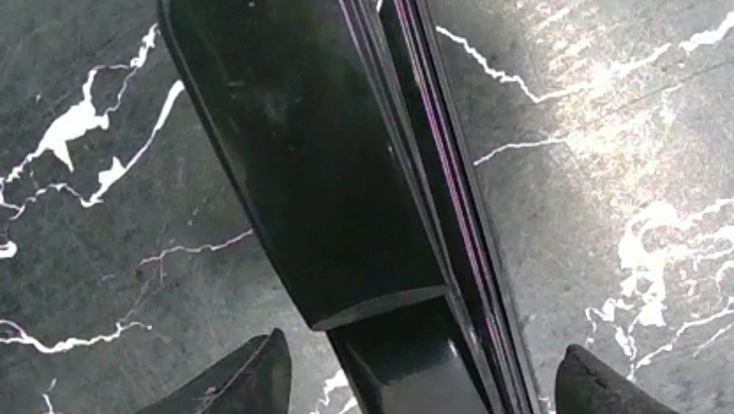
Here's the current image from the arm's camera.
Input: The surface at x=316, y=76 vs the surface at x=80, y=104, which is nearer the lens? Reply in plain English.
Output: Of the surface at x=316, y=76 and the surface at x=80, y=104, the lower depth value goes to the surface at x=316, y=76.
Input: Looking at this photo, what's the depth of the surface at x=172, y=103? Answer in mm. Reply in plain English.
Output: In camera coordinates, the surface at x=172, y=103 has a depth of 169 millimetres.
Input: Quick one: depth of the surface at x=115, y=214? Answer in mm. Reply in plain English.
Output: The distance between the lens and the surface at x=115, y=214 is 178 millimetres.
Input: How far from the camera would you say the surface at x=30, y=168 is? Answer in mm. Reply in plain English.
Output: The z-distance from the camera to the surface at x=30, y=168 is 176 millimetres.
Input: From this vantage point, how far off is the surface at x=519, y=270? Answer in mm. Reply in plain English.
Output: The surface at x=519, y=270 sits 177 millimetres from the camera.
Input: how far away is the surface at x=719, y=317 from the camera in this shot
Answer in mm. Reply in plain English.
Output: Seen from the camera, the surface at x=719, y=317 lies at a depth of 178 millimetres.
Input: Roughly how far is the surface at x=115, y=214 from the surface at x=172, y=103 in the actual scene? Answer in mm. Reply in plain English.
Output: The 3D distance between the surface at x=115, y=214 and the surface at x=172, y=103 comes to 30 millimetres.
